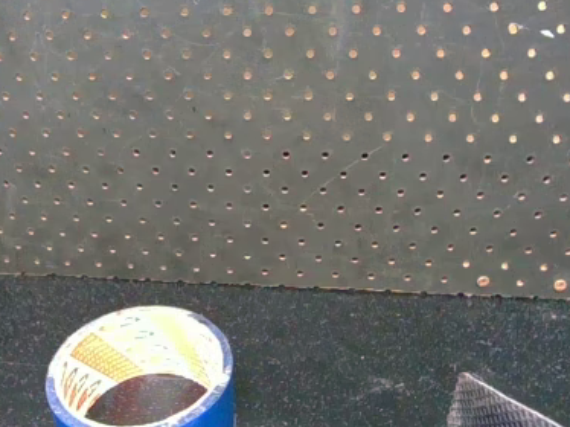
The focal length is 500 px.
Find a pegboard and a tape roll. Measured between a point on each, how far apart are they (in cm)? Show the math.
Pegboard: pixel (398, 121), depth: about 31.4 cm
Tape roll: pixel (140, 369), depth: about 30.2 cm
Difference in the image plane: about 22.2 cm
Depth difference = 31.4 - 30.2 = 1.2 cm
Total distance = sqrt(difference in the image plane^2 + depth difference^2) = sqrt(22.2^2 + 1.2^2) = 22.2 cm
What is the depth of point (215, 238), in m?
0.368
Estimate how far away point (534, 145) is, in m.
0.309
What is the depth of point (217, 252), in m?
0.372
